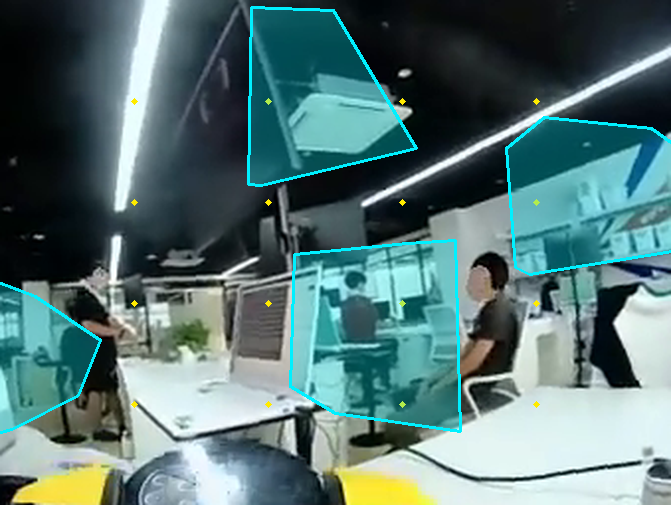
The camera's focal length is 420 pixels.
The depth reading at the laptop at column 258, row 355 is 89 centimetres.
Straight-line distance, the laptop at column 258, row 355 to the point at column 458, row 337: 309 centimetres.
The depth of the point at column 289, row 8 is 249 centimetres.
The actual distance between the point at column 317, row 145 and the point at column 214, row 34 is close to 142 centimetres.
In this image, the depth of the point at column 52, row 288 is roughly 481 centimetres.
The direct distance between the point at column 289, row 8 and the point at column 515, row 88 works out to 240 centimetres.
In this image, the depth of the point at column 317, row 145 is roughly 372 centimetres.
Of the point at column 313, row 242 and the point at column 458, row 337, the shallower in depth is the point at column 313, row 242.
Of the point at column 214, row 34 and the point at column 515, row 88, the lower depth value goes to the point at column 214, row 34.
